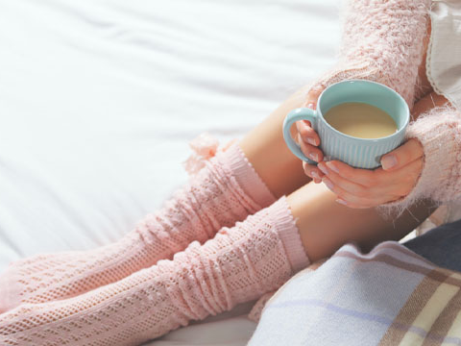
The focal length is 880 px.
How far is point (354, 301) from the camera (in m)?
0.959
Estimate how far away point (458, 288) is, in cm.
96.2
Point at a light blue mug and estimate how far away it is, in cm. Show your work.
Pixel: (343, 140)
Edges: (283, 135), (409, 113)
Size in the image = √((409 - 283)² + (135 - 113)²) = 128 px
Real size ≈ 12.8 cm
Depth = focal length × real size / size in the image = 880 × 12.8 / 128 = 88.0 cm
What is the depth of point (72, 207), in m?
1.181
